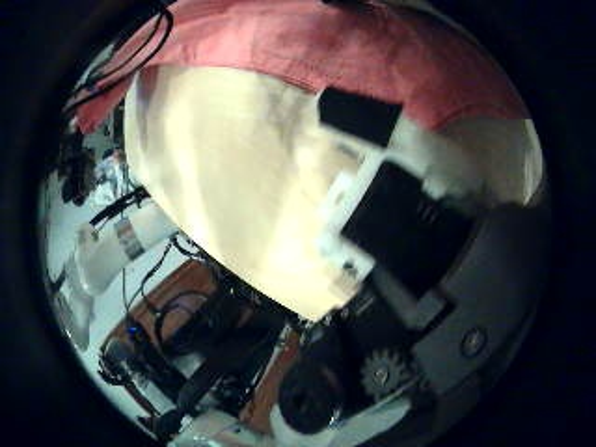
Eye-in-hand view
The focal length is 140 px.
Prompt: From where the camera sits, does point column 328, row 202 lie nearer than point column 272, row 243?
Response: yep

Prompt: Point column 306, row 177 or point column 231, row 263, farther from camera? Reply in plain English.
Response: Seen from the camera, of point column 306, row 177 and point column 231, row 263 the further one is point column 231, row 263.

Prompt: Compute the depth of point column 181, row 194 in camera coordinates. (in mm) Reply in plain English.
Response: The camera is separated from point column 181, row 194 by 144 millimeters.

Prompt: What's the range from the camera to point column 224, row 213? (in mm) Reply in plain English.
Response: The image puts point column 224, row 213 at a depth of 118 millimeters.

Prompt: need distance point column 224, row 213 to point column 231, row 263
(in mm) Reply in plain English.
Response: Point column 224, row 213 and point column 231, row 263 are 77 millimeters apart.

